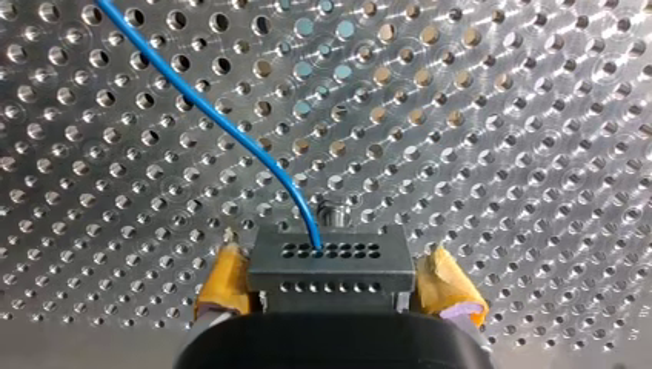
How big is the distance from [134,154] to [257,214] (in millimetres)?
75

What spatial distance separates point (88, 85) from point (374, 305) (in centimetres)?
19.1

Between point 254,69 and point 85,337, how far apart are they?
8.66 inches

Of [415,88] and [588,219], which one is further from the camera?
[588,219]

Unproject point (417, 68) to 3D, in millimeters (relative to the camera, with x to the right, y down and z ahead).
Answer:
(44, -64, 230)

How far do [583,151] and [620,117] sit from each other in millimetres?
24

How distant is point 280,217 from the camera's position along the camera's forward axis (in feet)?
0.886

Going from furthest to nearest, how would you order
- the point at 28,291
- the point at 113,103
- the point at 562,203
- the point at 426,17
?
the point at 28,291 → the point at 562,203 → the point at 113,103 → the point at 426,17

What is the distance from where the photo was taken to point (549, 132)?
0.244 meters

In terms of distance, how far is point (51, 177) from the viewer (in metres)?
0.260

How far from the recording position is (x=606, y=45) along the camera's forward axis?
0.223 meters

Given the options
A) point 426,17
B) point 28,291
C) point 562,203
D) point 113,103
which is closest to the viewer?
point 426,17

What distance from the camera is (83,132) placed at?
247 millimetres

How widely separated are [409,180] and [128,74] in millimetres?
157

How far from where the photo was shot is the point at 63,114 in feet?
0.797

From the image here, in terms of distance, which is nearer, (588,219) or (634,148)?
(634,148)

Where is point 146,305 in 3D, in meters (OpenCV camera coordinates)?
(-0.117, 0.070, 0.301)

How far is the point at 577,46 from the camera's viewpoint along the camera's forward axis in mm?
224

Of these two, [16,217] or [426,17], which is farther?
[16,217]

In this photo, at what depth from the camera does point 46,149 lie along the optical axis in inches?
9.92

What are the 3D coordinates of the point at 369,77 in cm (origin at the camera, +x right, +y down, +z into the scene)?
(2.1, -6.0, 23.2)

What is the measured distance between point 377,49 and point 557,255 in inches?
6.46

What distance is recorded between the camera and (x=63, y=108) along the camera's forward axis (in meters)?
0.241
